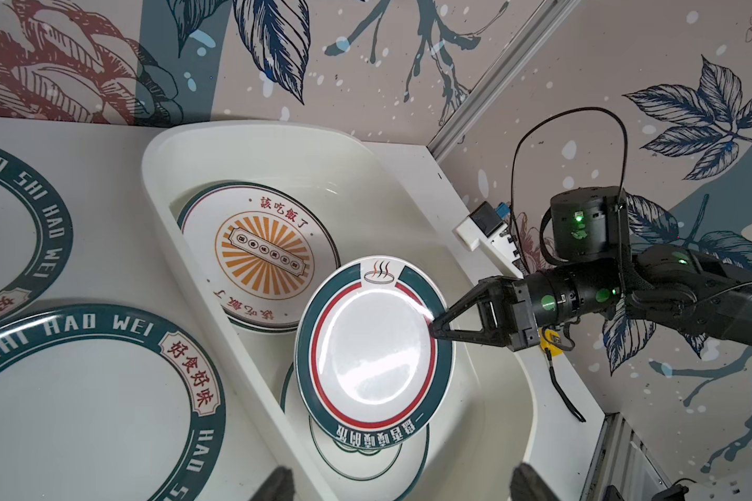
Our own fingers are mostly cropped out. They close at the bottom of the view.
the white plate at (x=373, y=368) side relative to gripper (left/right): left
